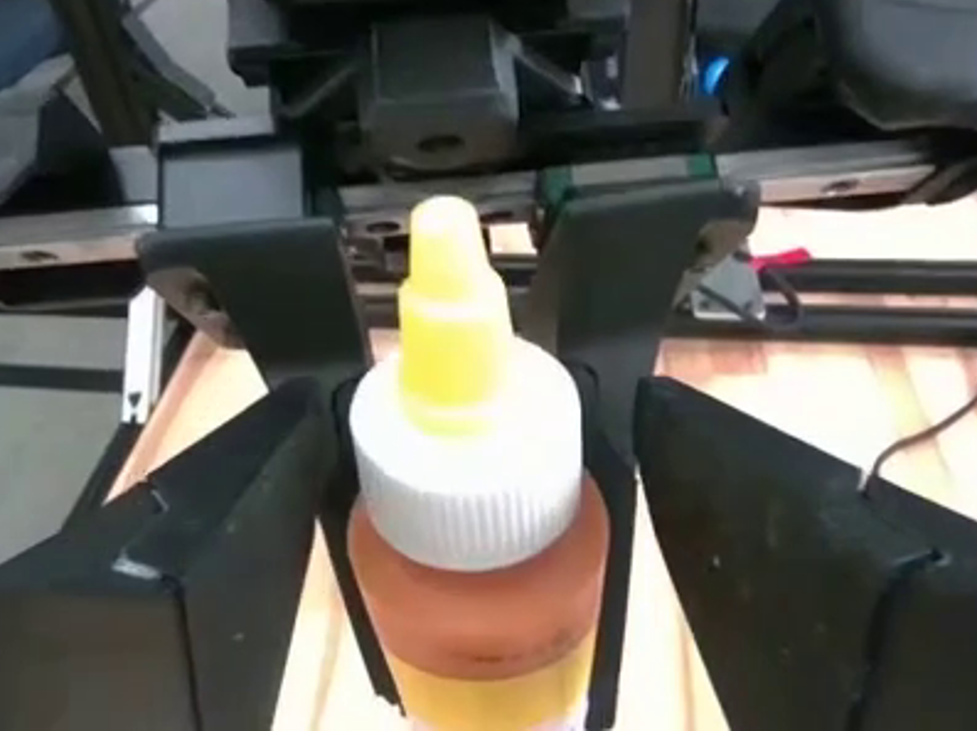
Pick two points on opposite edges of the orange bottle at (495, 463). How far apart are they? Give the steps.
Actual size ≈ 2.5 cm
Endpoints: (358, 463), (579, 463)
Size in the image = 579 - 358 = 221 px
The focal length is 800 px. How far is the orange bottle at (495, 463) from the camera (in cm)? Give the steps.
Distance from the camera = focal length × actual size / size in the image = 800 × 2.5 / 221 = 9.0 cm
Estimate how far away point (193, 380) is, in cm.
62.7
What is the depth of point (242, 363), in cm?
63.5
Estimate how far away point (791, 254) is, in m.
0.615
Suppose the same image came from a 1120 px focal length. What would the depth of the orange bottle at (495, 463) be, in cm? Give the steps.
Distance from the camera = focal length × actual size / size in the image = 1120 × 2.5 / 221 = 12.7 cm
